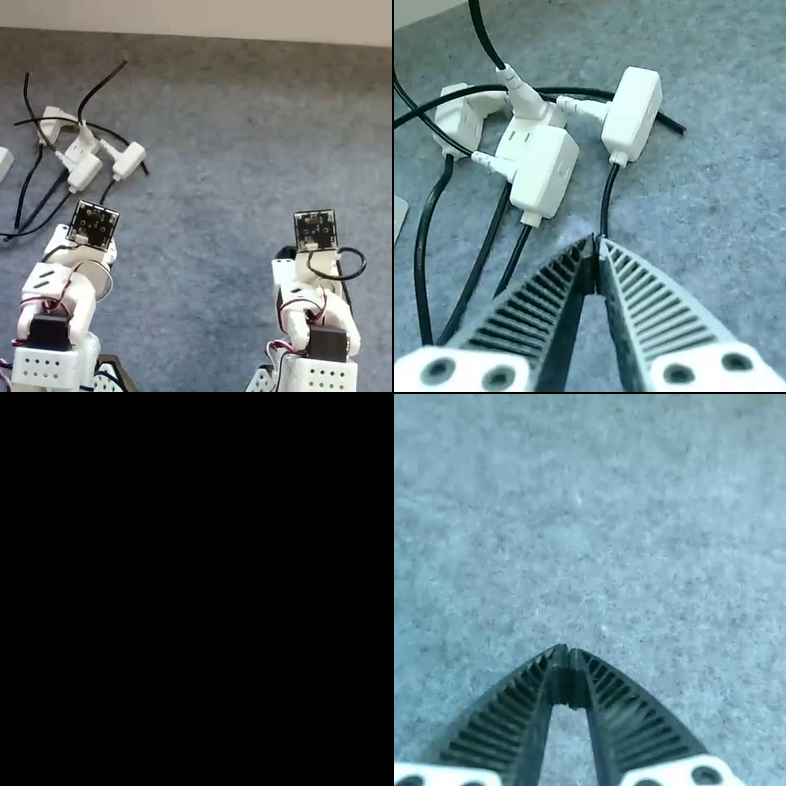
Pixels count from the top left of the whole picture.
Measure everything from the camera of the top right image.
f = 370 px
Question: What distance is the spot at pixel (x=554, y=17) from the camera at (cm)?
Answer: Estimated at 32.5 cm.

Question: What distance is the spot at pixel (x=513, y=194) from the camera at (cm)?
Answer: Estimated at 20.0 cm.

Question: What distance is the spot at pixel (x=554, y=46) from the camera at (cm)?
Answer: Estimated at 30.4 cm.

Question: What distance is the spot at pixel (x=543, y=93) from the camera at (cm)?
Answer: Estimated at 26.9 cm.

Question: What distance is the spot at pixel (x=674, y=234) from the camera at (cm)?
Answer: Estimated at 18.5 cm.

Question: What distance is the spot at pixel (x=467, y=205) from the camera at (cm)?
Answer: Estimated at 24.3 cm.

